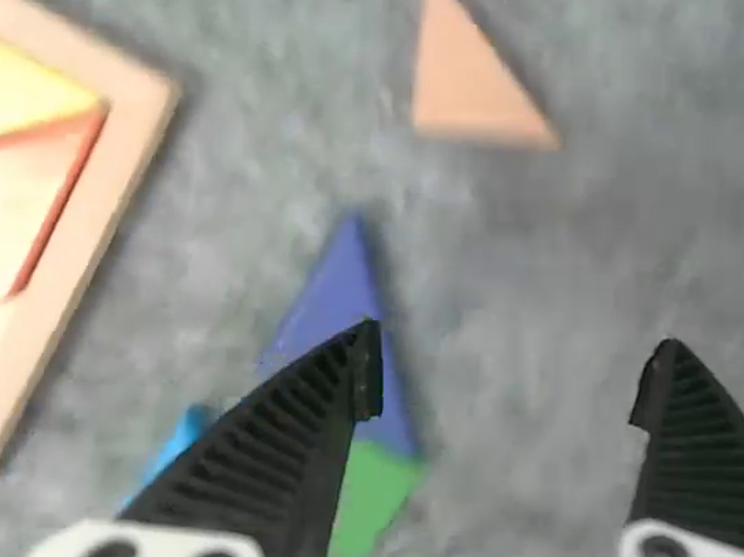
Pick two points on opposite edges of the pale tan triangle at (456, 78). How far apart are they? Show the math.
True span ≈ 2.4 cm
Edge pixels: (413, 110), (496, 50)
Apparent span = √((496 − 413)² + (110 − 50)²) = 102 px
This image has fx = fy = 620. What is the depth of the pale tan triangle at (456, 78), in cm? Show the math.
Depth = focal length × true span / apparent span = 620 × 2.4 / 102 = 14.6 cm
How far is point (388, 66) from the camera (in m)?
0.148
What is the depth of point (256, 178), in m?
0.152
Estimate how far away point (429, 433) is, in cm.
17.3
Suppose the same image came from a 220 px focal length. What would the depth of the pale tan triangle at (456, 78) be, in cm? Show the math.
Depth = focal length × true span / apparent span = 220 × 2.4 / 102 = 5.2 cm
